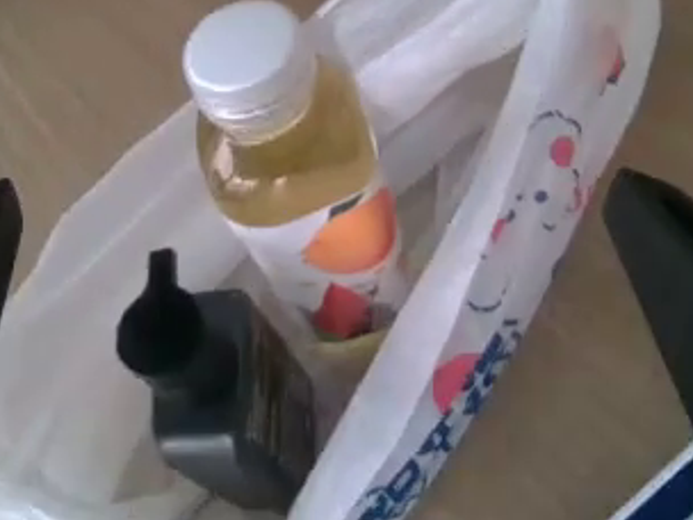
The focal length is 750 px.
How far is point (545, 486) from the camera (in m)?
0.300
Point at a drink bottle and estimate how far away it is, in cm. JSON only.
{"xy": [286, 151], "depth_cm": 23.9}
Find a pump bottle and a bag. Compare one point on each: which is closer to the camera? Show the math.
Pump bottle: at (215, 391), depth: about 24.9 cm
Bag: at (502, 322), depth: about 27.6 cm
Comparison: 24.9 < 27.6
Answer: pump bottle
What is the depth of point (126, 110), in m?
0.494
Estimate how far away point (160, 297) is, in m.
0.239
